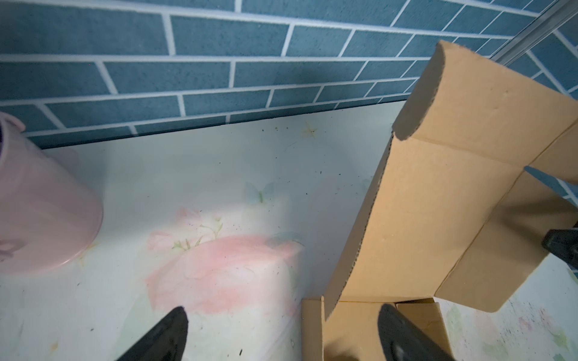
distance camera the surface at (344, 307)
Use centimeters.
The camera is 25.9 centimeters from the surface at (344, 307).

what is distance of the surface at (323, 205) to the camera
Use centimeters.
Around 30.7 centimeters.

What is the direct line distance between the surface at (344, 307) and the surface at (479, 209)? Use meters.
~0.174 meters

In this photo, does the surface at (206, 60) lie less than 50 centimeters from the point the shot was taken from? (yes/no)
Yes

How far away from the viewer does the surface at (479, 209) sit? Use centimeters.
18.2 centimeters or so.

